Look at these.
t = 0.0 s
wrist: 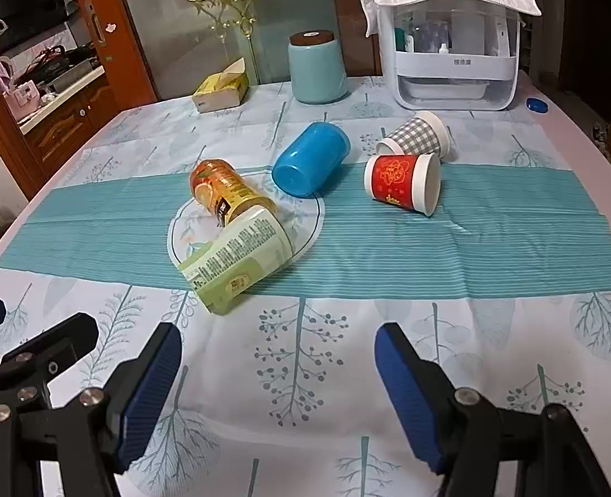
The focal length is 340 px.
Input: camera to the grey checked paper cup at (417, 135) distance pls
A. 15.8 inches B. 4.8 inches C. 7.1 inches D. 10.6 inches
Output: A. 15.8 inches
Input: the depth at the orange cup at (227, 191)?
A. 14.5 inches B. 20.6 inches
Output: A. 14.5 inches
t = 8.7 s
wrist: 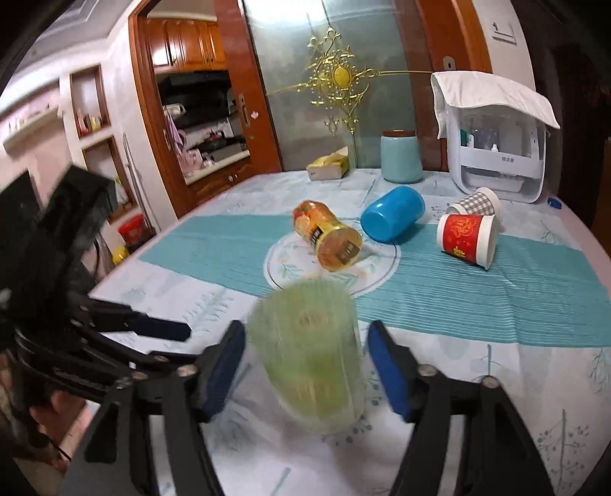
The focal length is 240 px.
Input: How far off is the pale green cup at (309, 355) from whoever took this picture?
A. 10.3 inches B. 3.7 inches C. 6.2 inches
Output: B. 3.7 inches
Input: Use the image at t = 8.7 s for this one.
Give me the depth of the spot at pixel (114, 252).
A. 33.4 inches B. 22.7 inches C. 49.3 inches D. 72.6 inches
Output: C. 49.3 inches
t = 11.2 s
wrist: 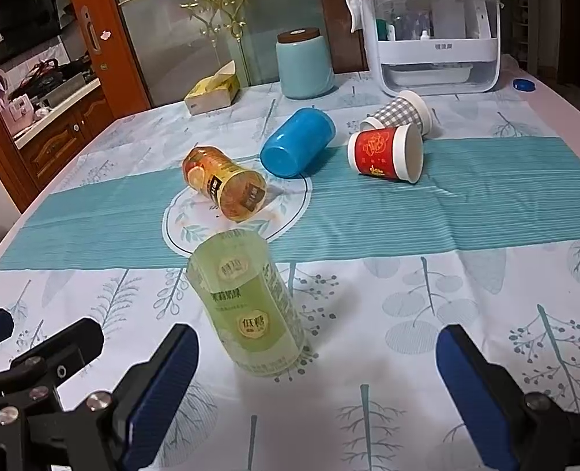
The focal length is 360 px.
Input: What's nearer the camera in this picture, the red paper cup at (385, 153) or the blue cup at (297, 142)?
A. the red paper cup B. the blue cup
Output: A. the red paper cup
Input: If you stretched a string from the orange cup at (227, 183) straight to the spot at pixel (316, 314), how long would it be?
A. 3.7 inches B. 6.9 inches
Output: B. 6.9 inches
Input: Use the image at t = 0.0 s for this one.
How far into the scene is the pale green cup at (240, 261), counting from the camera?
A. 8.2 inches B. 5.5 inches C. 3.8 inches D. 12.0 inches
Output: D. 12.0 inches
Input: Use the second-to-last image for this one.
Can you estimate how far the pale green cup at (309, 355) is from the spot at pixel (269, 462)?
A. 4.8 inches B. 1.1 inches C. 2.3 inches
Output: A. 4.8 inches
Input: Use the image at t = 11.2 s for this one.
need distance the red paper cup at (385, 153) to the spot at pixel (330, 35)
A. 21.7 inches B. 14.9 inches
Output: A. 21.7 inches
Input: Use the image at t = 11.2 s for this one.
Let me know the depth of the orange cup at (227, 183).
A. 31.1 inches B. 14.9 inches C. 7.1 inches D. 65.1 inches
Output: B. 14.9 inches
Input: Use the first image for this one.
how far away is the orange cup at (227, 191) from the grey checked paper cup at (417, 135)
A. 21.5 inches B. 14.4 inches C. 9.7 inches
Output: C. 9.7 inches
